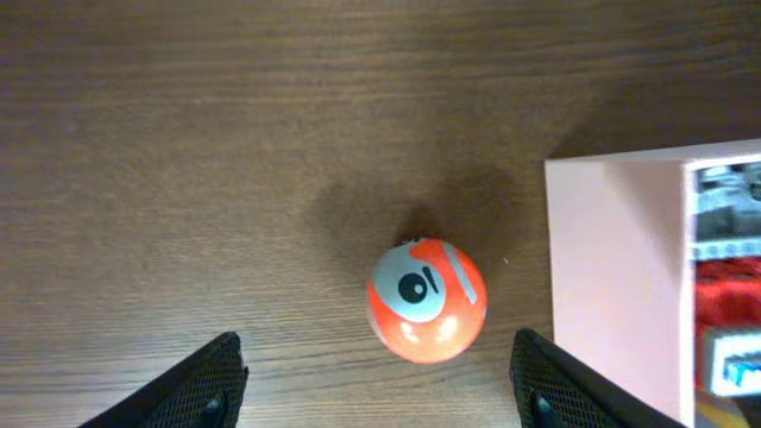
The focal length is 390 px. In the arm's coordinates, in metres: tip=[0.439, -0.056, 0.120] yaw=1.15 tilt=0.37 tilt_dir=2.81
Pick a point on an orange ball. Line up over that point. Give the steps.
Orange ball: at (426, 289)
Going straight down, the gripper lands at: (386, 273)
Gap right in the picture ≈ 0.018 m
Gap up in the picture ≈ -0.005 m
Picture right, in the arm's axes = (cos(yaw), sin(yaw)) = (cos(1.15), sin(1.15)) = (0.408, 0.913)
Picture up, in the arm's axes = (-sin(yaw), cos(yaw)) = (-0.913, 0.408)
Move = gap right × picture right + gap up × picture up = 0.018 × (0.408, 0.913) + (-0.005) × (-0.913, 0.408) = (0.012, 0.014) m
New position = tip + move = (0.439, -0.056) + (0.012, 0.014) = (0.451, -0.042) m
Length of the move = √(0.012² + 0.014²) = 0.018 m
Lined up before the move (within 0.02 m)? 0.018 < 0.02, so yes
